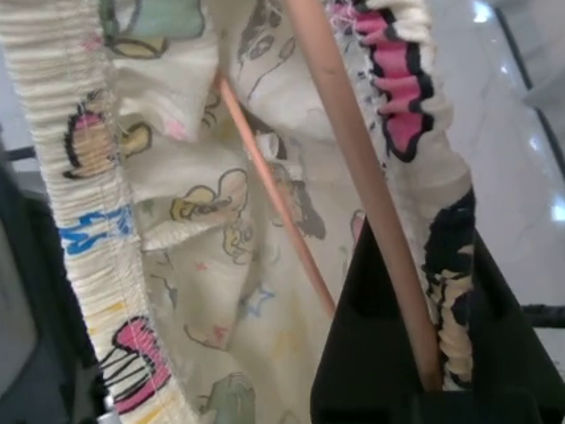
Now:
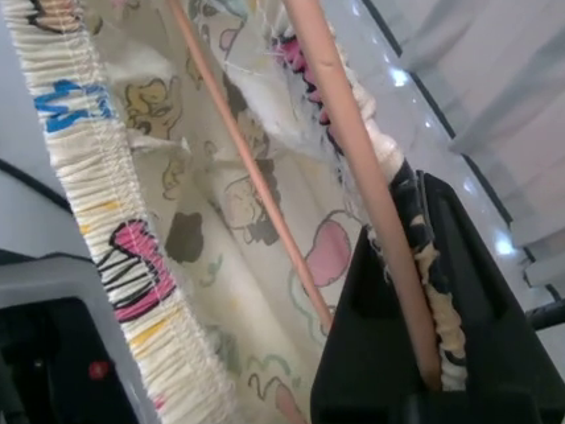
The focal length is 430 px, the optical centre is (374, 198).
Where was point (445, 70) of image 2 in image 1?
[535, 11]
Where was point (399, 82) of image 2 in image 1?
[480, 18]
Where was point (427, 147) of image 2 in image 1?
[499, 95]
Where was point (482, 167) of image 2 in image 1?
[554, 124]
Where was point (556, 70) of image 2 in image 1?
out of view
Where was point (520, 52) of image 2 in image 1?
out of view
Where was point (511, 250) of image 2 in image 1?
out of view
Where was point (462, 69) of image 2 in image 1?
[555, 12]
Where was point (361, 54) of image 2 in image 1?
out of view
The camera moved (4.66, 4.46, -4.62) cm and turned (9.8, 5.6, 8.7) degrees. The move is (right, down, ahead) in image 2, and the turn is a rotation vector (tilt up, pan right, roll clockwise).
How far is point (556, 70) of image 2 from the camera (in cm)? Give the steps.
Same point in image 1: out of view, so can't triangulate
Depth by eye ≈ 130.2 cm
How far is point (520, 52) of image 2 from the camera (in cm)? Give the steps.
Same point in image 1: out of view, so can't triangulate
Depth by eye ≈ 136.4 cm
